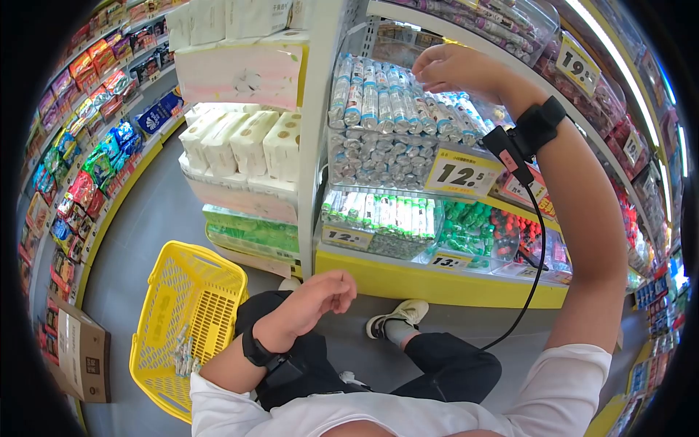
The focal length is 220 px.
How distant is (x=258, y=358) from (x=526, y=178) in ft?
1.309

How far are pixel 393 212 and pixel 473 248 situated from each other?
0.945 ft

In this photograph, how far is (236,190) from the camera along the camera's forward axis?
16.81 inches

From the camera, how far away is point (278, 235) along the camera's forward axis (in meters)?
0.617

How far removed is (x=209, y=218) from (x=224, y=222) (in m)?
0.057

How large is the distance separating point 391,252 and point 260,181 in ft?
1.074

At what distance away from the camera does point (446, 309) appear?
87.1 cm

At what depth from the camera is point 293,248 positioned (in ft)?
2.070

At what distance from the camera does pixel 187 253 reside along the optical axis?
511 mm

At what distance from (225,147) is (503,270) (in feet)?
2.619

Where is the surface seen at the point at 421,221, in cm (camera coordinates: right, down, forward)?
(13.2, -1.2, 45.4)

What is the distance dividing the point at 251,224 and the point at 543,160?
650mm

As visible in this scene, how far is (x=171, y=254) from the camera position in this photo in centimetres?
49.3

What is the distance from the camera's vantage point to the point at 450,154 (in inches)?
8.83

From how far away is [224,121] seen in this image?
1.175 ft

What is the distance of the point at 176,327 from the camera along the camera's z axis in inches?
20.58

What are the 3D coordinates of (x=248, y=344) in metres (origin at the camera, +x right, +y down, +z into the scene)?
(-0.153, 0.163, 0.252)

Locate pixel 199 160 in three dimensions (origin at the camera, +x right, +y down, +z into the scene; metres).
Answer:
(-0.334, -0.140, 0.370)
